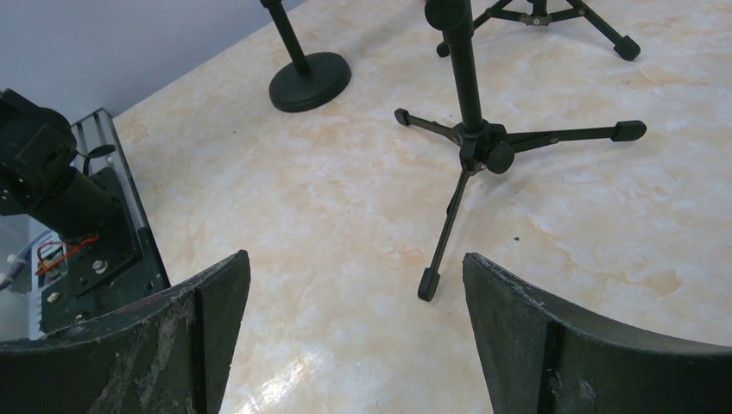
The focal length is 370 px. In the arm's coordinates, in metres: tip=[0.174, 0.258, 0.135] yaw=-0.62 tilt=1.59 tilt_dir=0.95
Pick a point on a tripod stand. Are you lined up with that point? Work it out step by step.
Tripod stand: at (489, 146)
Going straight down, the gripper lands at: (410, 366)
Error right in the picture ≈ 0.079 m
Error up in the picture ≈ 0.134 m
Picture right, in the arm's axes = (cos(yaw), sin(yaw)) = (cos(-0.62), sin(-0.62)) = (0.814, -0.581)
Picture up, in the arm's axes = (-sin(yaw), cos(yaw)) = (0.581, 0.814)
Move = error right × picture right + error up × picture up = 0.079 × (0.814, -0.581) + 0.134 × (0.581, 0.814) = (0.142, 0.063) m
New position = tip + move = (0.174, 0.258) + (0.142, 0.063) = (0.316, 0.321) m
Distance to move = √(0.142² + 0.063²) = 0.155 m
Lined up (within 0.02 m)? 0.155 ≥ 0.02, so no
